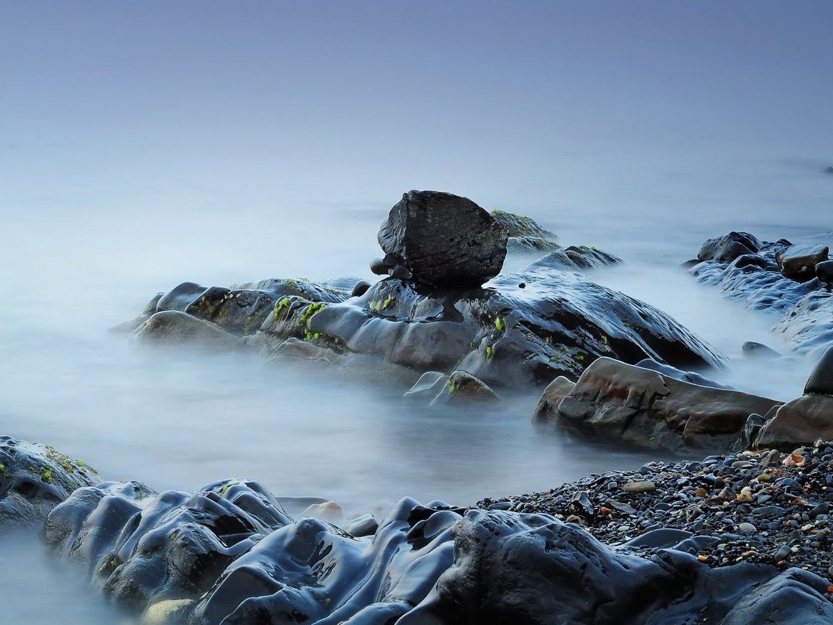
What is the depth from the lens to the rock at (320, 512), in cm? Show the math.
Edge pixels: (303, 511), (342, 520)
Actual span parallel to the image plane ≈ 28.8 cm
Span in the image = sqrt((342 - 303)^2 + (520 - 511)^2) = 40 px
Focal length ≈ 870 px
Distance = focal length * actual span / span in the image = 870 * 28.8 / 40 = 626.4 cm
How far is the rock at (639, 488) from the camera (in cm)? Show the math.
Edge pixels: (622, 488), (655, 486)
Actual span parallel to the image plane ≈ 18.9 cm
Span in the image = sqrt((655 - 622)^2 + (488 - 486)^2) = 33 px
Distance = focal length * actual span / span in the image = 870 * 18.9 / 33 = 498.3 cm
